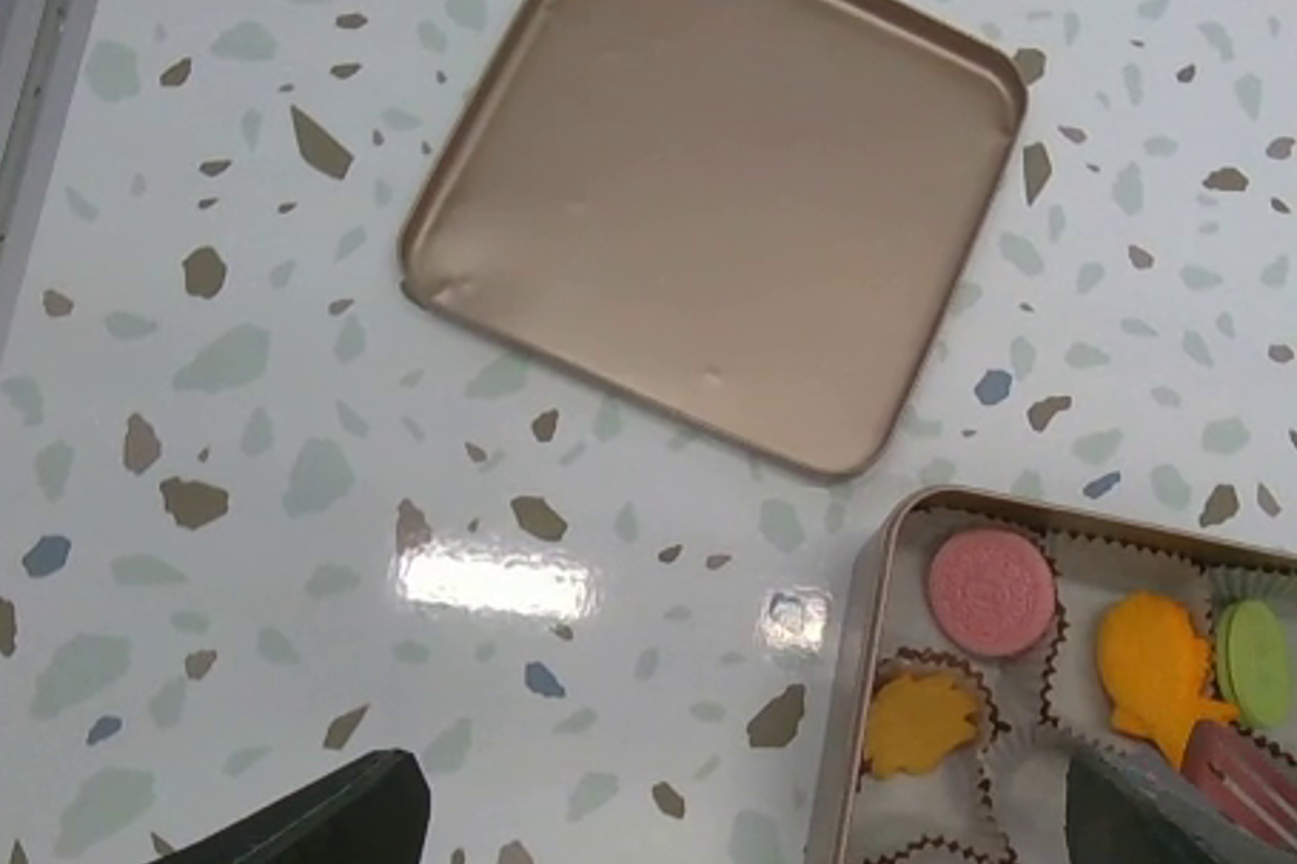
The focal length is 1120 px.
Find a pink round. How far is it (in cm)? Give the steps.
Pixel: (990, 585)
Edge pixels: (991, 528), (991, 657)
Span in pixels = 657 - 528 = 129 px
Actual span ≈ 4.2 cm
Distance from the camera = focal length * actual span / span in pixels = 1120 * 4.2 / 129 = 36.5 cm
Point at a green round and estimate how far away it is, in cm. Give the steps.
Pixel: (1255, 680)
Edge pixels: (1255, 600), (1255, 728)
Span in pixels = 728 - 600 = 128 px
Actual span ≈ 4.4 cm
Distance from the camera = focal length * actual span / span in pixels = 1120 * 4.4 / 128 = 38.5 cm
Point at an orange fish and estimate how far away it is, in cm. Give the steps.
Pixel: (1155, 657)
Edge pixels: (1126, 600), (1185, 742)
Span in pixels = sqrt((1185 - 1126)^2 + (742 - 600)^2) = 154 px
Actual span ≈ 5.1 cm
Distance from the camera = focal length * actual span / span in pixels = 1120 * 5.1 / 154 = 37.1 cm
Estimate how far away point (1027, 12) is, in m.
0.441
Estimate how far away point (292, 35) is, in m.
0.400
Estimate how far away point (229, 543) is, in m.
0.367
